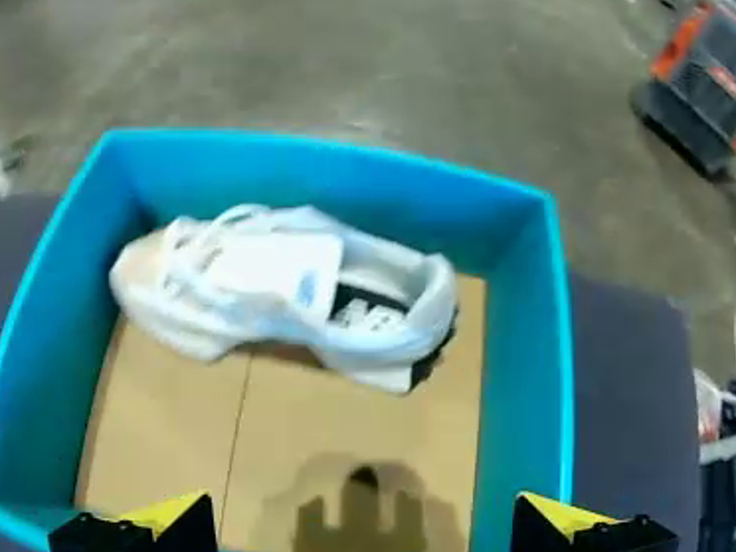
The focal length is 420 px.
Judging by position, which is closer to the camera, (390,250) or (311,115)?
(390,250)

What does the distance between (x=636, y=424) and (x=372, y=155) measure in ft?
1.27

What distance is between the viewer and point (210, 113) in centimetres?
164.4

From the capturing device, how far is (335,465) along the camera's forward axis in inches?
12.33

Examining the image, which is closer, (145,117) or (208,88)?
(145,117)

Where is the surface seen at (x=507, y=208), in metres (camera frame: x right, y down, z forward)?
(0.113, -0.058, 0.326)

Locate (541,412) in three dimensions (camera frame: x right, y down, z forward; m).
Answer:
(0.115, 0.086, 0.247)

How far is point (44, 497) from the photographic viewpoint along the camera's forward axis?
0.719 feet

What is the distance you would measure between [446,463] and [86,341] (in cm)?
33.1

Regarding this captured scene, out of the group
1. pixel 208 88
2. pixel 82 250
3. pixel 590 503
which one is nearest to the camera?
pixel 82 250

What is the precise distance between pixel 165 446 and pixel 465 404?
0.27 metres

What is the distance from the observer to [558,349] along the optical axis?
0.807ft

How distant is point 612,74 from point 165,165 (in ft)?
10.89

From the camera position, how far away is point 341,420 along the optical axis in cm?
33.3

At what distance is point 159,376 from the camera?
1.080 ft

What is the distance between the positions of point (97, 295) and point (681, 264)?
7.237 ft

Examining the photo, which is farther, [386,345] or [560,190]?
[560,190]

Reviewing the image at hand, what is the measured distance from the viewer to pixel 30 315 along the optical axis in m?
0.22

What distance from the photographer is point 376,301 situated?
1.133 feet

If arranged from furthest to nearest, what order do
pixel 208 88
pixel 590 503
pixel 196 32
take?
pixel 196 32
pixel 208 88
pixel 590 503

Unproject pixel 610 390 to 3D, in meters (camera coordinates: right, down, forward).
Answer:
(0.266, 0.115, 0.388)

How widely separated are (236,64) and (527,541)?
2228 millimetres

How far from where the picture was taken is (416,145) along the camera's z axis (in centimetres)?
166.6
